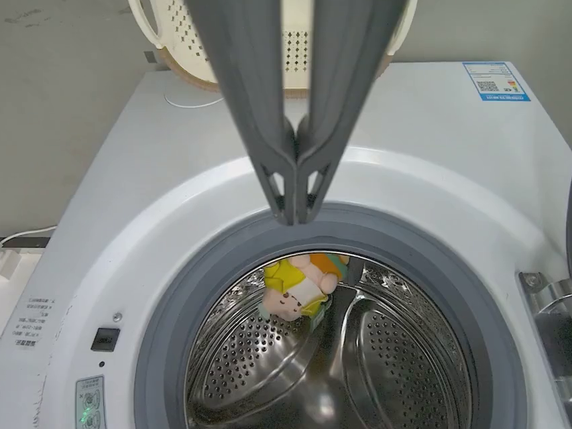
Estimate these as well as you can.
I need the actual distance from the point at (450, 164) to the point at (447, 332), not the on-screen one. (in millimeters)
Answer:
205
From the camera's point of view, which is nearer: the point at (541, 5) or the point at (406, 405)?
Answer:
point at (541, 5)
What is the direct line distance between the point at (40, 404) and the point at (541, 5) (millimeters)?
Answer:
792
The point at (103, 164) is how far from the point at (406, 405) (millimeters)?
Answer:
647
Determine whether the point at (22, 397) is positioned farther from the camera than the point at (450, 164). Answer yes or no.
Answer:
no
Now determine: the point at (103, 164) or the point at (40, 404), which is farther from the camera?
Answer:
point at (103, 164)
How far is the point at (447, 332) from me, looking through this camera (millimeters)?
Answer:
390
